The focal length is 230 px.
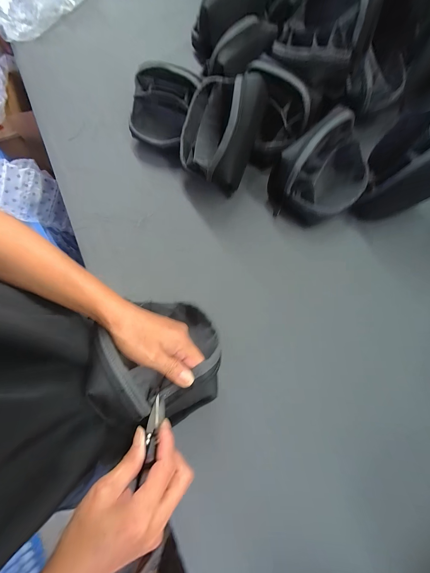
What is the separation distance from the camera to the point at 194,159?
1.333 feet

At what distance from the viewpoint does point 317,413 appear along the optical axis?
47.8cm

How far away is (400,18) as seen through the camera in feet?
1.398

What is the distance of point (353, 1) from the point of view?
13.58 inches

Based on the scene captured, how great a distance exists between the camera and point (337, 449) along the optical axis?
436 millimetres

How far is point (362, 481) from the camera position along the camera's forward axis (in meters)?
0.396

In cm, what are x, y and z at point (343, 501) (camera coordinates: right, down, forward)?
(21.3, 35.6, 37.5)

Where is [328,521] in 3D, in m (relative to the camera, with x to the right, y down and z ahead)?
(0.177, 0.367, 0.355)

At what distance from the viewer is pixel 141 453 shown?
8.54 inches

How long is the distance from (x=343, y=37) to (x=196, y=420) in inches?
29.18

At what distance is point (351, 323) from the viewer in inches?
19.93

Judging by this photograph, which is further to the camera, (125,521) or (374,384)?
(374,384)

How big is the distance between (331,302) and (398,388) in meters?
0.213

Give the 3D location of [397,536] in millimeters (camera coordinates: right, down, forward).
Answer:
(269, 369, 335)

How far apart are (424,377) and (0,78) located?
202.7cm

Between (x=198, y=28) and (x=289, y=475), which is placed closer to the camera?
(x=289, y=475)

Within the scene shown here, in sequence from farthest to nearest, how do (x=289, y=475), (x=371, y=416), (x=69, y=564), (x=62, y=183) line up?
(x=62, y=183), (x=371, y=416), (x=289, y=475), (x=69, y=564)

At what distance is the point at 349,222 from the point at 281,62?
0.319 meters

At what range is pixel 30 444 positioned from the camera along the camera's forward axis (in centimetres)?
15.8

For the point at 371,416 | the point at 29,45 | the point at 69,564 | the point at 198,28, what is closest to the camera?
the point at 69,564

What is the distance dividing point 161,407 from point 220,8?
2.757 ft

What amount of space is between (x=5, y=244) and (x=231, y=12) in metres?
0.738
